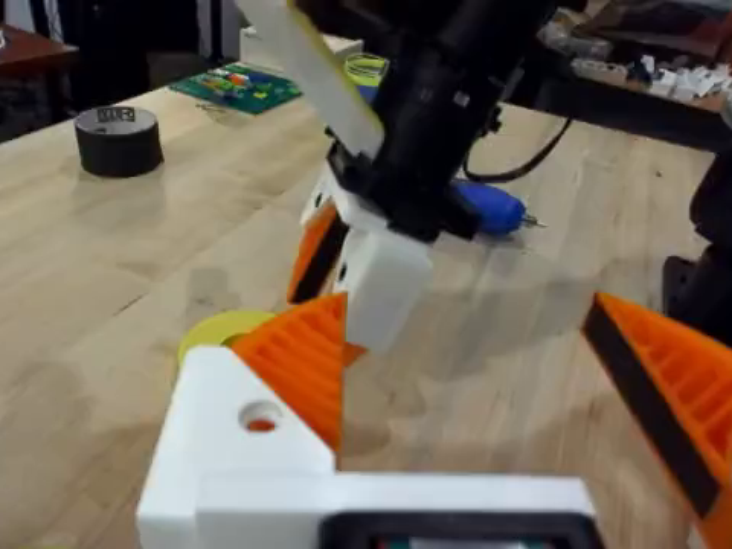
Which sits closer to the camera, the point at (317, 282) or the point at (179, 67), in this frame?
point at (317, 282)
Which sits closer to the camera, the point at (626, 52) or the point at (478, 345), in this frame?
point at (478, 345)
Which sits closer to the camera, the point at (301, 110) or the point at (410, 160), in this frame?
point at (410, 160)
distance camera the point at (659, 500)
[centimetres]
33.9
Distance between the point at (659, 500) and the point at (179, 67) please
[centimetres]
250.2
